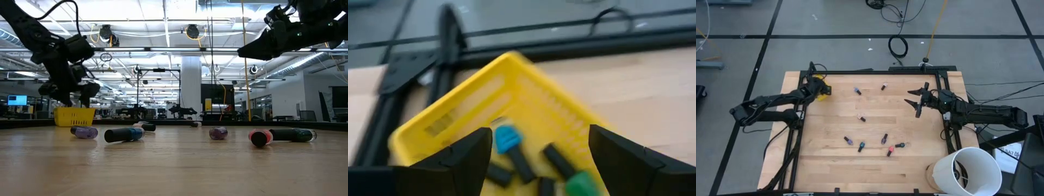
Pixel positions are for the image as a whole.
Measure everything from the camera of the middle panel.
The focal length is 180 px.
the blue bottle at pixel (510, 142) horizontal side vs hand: Left.
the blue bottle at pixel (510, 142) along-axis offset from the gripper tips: 4 centimetres.
